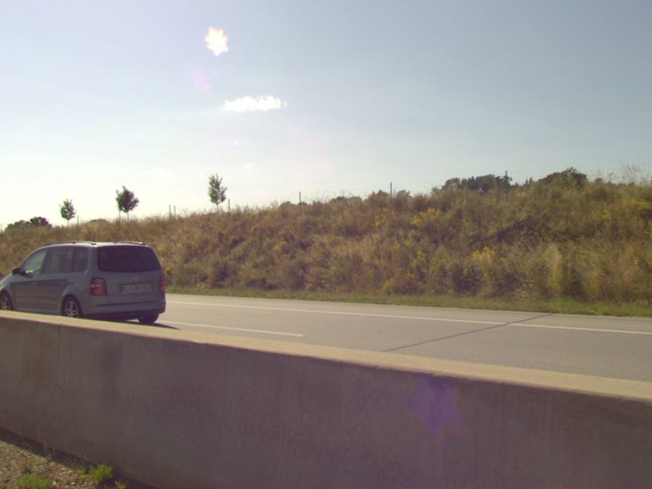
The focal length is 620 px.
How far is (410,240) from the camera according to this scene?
23649mm

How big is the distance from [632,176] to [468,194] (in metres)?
5.62

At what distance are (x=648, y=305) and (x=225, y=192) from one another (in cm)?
3073

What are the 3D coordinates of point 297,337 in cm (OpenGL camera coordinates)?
(-46, -145, -986)

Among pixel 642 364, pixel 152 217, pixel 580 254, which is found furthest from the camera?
pixel 152 217

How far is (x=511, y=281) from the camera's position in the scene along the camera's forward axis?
19028mm

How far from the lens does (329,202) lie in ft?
94.0

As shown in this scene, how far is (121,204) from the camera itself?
159ft

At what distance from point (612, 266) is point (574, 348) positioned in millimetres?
10116

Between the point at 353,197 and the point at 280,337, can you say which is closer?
the point at 280,337

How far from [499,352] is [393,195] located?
18.4 metres

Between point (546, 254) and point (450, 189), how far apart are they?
599 centimetres

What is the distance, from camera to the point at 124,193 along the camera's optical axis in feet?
160

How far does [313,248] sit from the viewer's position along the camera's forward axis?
1052 inches

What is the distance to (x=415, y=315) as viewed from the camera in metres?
13.5

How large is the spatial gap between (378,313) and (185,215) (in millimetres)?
23292

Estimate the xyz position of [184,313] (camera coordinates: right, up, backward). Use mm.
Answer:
(-2065, -978, -8910)

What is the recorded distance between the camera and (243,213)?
32037mm

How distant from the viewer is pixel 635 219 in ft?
63.1

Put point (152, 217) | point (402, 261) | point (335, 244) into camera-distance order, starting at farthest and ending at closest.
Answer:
point (152, 217), point (335, 244), point (402, 261)

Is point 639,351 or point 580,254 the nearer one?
point 639,351

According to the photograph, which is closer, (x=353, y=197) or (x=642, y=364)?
(x=642, y=364)

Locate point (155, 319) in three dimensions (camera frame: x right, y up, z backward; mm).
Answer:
(-2617, -1119, -9300)
